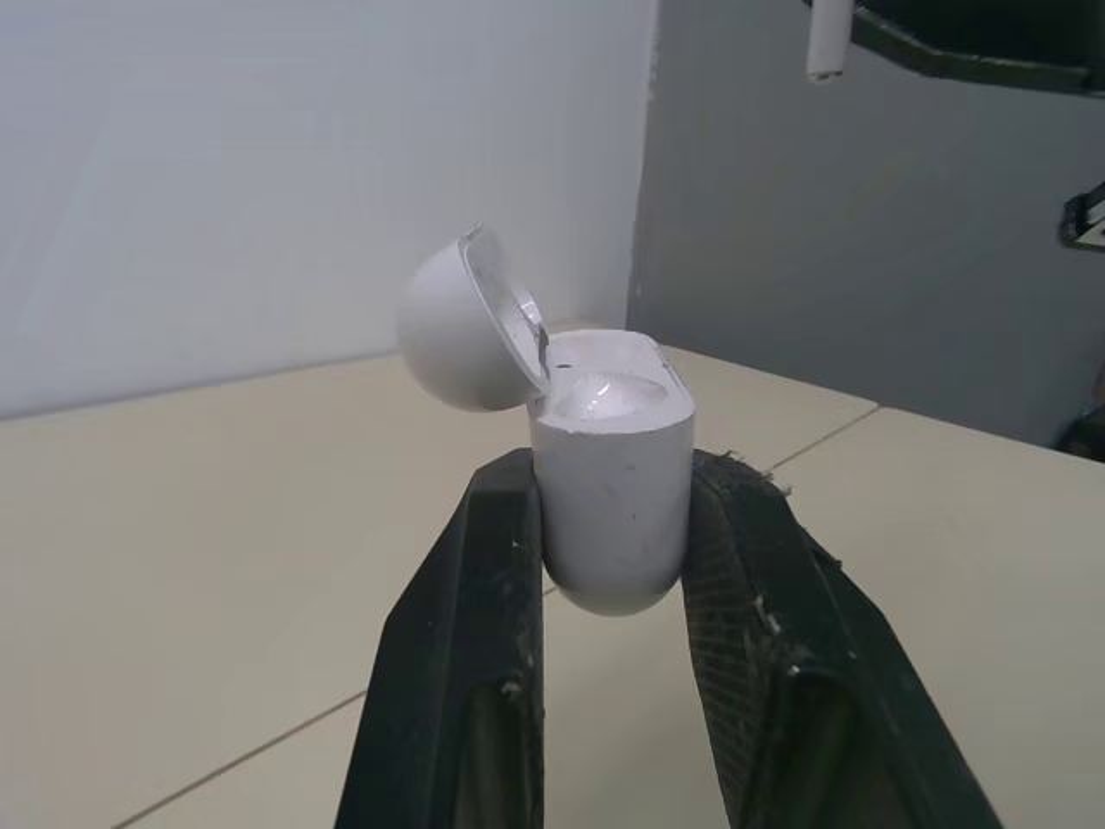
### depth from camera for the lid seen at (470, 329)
approximately 7.6 cm

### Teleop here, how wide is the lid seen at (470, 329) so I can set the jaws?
approximately 1.8 cm

